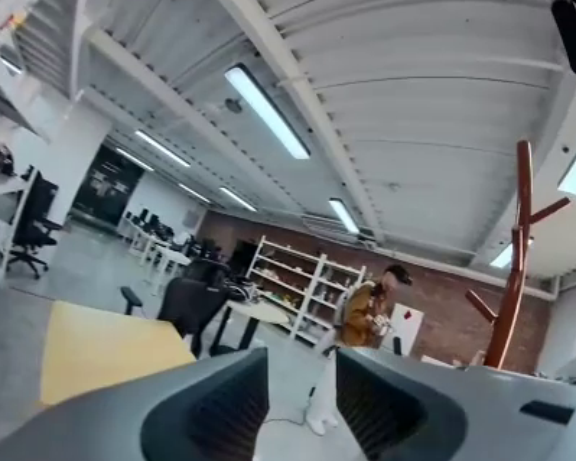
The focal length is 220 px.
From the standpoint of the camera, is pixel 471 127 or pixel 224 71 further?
pixel 224 71

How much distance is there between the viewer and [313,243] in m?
5.310

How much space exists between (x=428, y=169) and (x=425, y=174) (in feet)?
0.325

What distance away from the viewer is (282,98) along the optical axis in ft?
7.360

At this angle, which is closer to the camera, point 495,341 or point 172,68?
point 495,341

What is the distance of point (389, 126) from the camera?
6.376ft

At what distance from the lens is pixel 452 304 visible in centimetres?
361.7

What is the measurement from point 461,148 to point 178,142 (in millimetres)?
4912

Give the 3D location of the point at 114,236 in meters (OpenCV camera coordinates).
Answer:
(-4.712, 0.087, 5.149)

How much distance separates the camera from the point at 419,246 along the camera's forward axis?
13.873 ft

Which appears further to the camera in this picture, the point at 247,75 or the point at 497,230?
the point at 497,230

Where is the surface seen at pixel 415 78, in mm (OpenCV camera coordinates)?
(946, -1185, 1349)

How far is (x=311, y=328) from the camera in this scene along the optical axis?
463.7 centimetres

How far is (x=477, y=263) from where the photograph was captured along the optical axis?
3.475m

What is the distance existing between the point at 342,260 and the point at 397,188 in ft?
8.323

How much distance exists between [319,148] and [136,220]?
15.676ft

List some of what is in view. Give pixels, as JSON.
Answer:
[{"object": "coat rack", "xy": [523, 234]}]

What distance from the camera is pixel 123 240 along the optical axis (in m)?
5.315
